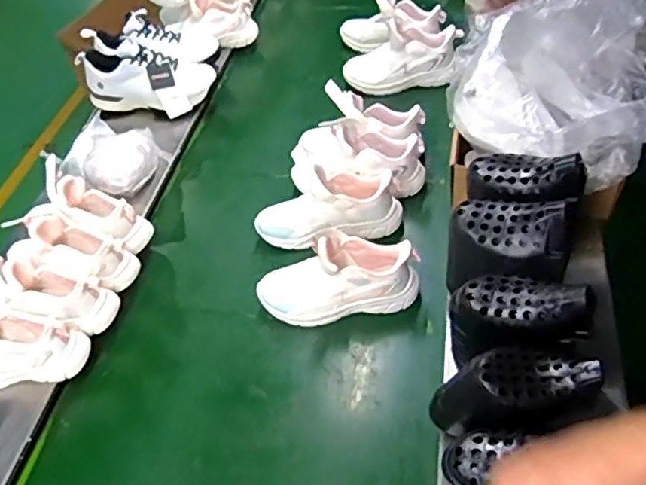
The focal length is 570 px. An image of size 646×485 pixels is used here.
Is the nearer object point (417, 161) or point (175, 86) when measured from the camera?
point (417, 161)

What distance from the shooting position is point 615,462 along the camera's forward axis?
327mm

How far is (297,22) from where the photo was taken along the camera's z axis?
173.9 cm

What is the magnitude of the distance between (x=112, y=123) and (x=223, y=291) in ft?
2.042

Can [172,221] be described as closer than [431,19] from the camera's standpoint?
Yes

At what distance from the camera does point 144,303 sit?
1.004m

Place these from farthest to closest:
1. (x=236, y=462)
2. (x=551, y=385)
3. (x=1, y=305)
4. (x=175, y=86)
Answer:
(x=175, y=86) > (x=1, y=305) > (x=236, y=462) > (x=551, y=385)

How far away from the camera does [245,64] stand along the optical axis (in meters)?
1.568

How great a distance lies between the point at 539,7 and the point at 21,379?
1.041 meters

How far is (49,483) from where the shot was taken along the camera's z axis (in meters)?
0.771

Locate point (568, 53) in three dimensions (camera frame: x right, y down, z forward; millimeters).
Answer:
(451, -346, 1060)

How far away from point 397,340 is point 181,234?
467 mm

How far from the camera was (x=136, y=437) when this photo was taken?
799 millimetres

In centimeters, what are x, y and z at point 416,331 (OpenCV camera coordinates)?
(15.0, 14.3, 90.5)

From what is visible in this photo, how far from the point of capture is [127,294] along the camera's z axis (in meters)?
1.014

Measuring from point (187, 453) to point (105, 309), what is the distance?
11.42 inches

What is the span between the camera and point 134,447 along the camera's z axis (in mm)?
789

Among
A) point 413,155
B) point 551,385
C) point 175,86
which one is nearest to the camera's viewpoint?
point 551,385

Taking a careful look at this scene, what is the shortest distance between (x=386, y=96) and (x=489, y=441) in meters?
0.950

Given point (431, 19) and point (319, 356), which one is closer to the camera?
point (319, 356)

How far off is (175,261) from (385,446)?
1.691 feet

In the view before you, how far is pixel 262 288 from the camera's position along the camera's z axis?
0.918 metres

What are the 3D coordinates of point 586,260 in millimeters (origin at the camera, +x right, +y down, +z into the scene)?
(440, 31, 944)
